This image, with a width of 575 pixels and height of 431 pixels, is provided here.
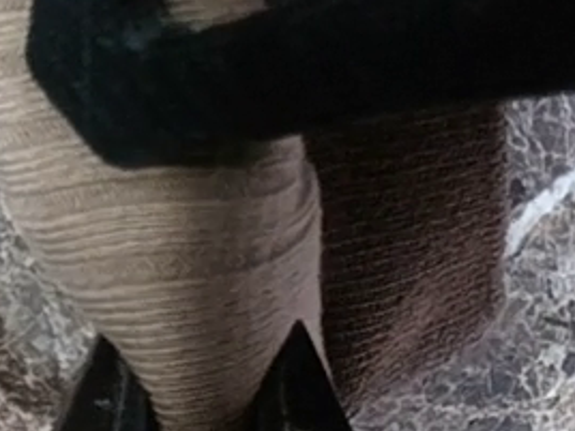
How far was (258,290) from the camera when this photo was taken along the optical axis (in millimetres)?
71

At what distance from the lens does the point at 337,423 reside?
66 millimetres

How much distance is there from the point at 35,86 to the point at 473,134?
68mm

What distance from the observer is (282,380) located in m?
0.073

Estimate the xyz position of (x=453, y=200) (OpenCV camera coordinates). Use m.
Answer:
(0.025, -0.002, 0.109)

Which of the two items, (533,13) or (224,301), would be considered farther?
(224,301)

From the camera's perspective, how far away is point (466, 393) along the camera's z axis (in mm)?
127

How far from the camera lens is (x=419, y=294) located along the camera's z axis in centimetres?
11.0

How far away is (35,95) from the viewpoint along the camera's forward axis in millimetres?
68

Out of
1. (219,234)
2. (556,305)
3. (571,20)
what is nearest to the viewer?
(571,20)

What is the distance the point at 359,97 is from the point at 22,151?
0.037 meters

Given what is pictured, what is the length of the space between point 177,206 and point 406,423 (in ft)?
0.246

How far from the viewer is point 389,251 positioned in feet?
0.340

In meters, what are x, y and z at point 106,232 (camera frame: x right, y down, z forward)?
(-0.017, 0.002, 0.068)

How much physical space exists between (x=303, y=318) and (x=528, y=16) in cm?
4.6

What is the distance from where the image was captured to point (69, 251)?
0.071 m

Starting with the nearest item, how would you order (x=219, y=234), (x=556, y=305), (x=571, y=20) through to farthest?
1. (x=571, y=20)
2. (x=219, y=234)
3. (x=556, y=305)

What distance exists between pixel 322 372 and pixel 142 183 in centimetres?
2.6

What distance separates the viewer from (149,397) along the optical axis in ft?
0.236

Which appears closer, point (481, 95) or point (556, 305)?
point (481, 95)

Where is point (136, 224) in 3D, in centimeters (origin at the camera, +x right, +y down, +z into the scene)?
(-1.4, 0.1, 6.7)
